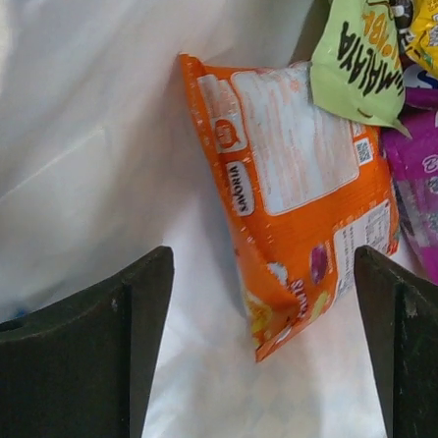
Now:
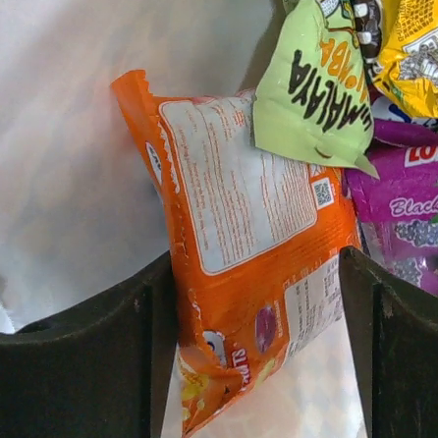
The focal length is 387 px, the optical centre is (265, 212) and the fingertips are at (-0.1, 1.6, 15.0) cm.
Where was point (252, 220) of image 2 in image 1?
[307, 171]
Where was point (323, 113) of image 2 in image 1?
[364, 78]
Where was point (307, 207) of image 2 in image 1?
[351, 163]
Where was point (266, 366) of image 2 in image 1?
[320, 297]
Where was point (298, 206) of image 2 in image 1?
[343, 161]
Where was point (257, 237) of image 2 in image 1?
[311, 186]
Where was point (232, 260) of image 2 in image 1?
[291, 204]
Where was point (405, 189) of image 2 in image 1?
[436, 146]
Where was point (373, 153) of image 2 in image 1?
[405, 117]
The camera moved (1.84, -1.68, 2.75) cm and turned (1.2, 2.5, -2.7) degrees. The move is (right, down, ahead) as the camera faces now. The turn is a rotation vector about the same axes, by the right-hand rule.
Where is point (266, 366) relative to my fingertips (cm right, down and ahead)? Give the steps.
Match in image 1: (320, 297)
Lens distortion: small
With the camera's turn undone = (320, 297) rotated by (-1.2, -2.5, 2.7) degrees = (299, 307)
Shift in y = 307 − 366 = -59 px
Pixels from centre = 307 − 212 = 95 px
Depth = (focal length × move down − pixels from centre × move ahead) ÷ shift = (387 × (-1.68) − 95 × 2.75) ÷ (-59) = (-650.16 − 261.25) ÷ (-59) = -911.41 ÷ (-59) = 15.4 cm
Right of the camera = (x − centre x) × depth ÷ focal length = (266 − 265) × 15.4 ÷ 387 = 0.0 cm
Down from the camera = (y − centre y) × depth ÷ focal length = (366 − 212) × 15.4 ÷ 387 = 6.1 cm
From the fingertips = (right, down, depth) − fingertips = (0.0, 6.1, 15.4) − (-0.1, 1.6, 15.0) = (0.1, 4.5, 0.4) cm
Between the fingers? no
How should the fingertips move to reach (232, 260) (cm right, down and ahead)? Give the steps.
Match in image 1: (291, 204)
Lens distortion: small
With the camera's turn undone = (291, 204) rotated by (-1.2, -2.5, 2.7) degrees = (274, 213)
Shift in y = 213 − 260 = -47 px
Pixels from centre = 213 − 212 = 1 px
Depth = (focal length × move down − pixels from centre × move ahead) ÷ shift = (387 × (-1.68) − 1 × 2.75) ÷ (-47) = (-650.16 − 2.75) ÷ (-47) = -652.91 ÷ (-47) = 13.9 cm
Right of the camera = (x − centre x) × depth ÷ focal length = (232 − 265) × 13.9 ÷ 387 = -1.2 cm
Down from the camera = (y − centre y) × depth ÷ focal length = (260 − 212) × 13.9 ÷ 387 = 1.7 cm
From the fingertips = (right, down, depth) − fingertips = (-1.2, 1.7, 13.9) − (-0.1, 1.6, 15.0) = (-1.1, 0.1, -1.1) cm
Between the fingers? yes
